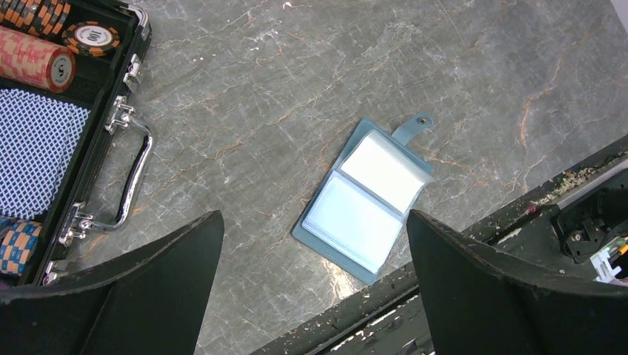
1. Q: lateral offset of the black case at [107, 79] from the end effector's fingertips. (Unit: cm) Digits only. Use signs: + is right.
-17.7
2. Is the fingertip distance to the poker chip at [90, 37] shorter than 12 centimetres? Reply YES or NO.
NO
3. How much farther forward along the approach axis is the black case than the fingertips? (Unit: cm) Digits only.
15.7
